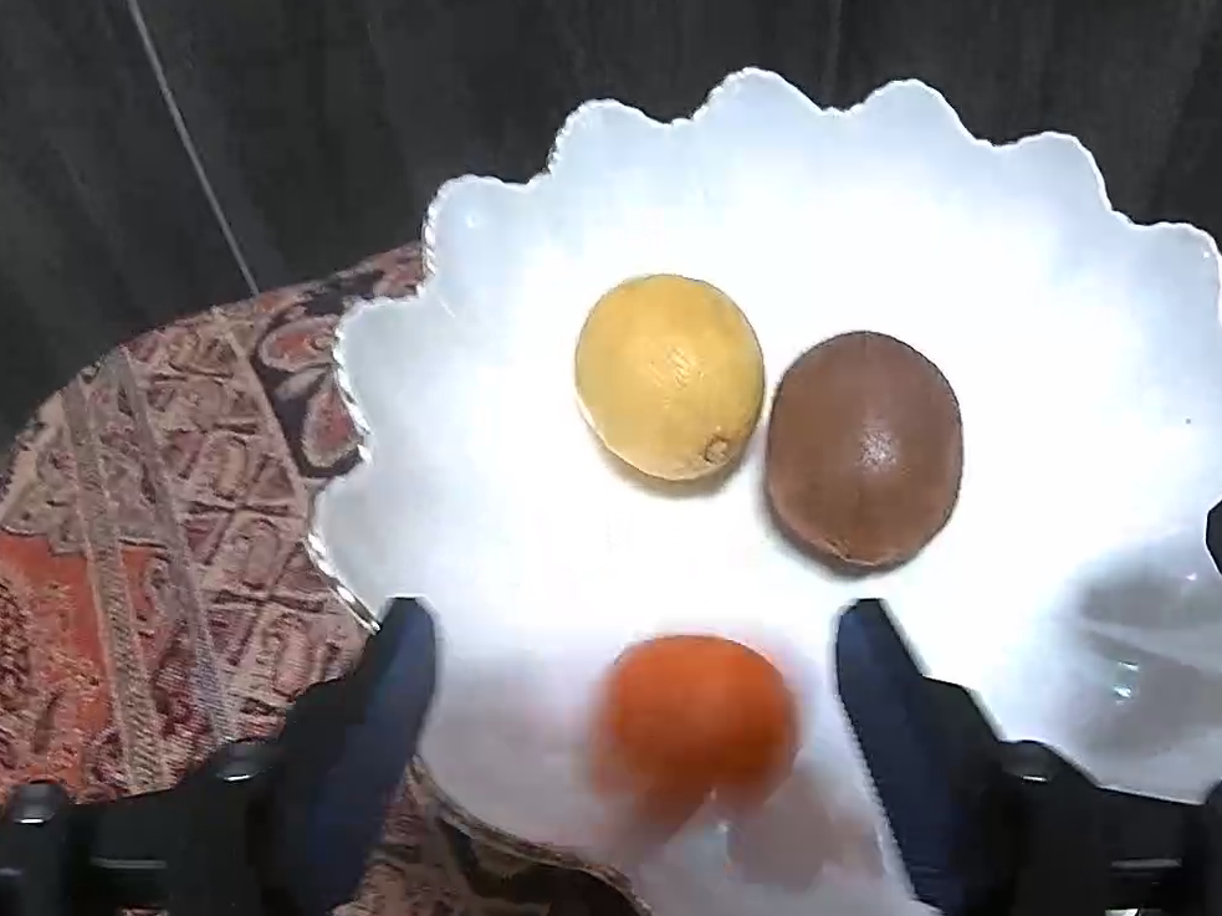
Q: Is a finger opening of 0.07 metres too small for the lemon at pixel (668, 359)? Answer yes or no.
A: No.
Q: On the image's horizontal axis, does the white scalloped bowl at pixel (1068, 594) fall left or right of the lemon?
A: right
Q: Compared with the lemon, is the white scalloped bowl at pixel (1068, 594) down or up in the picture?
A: down
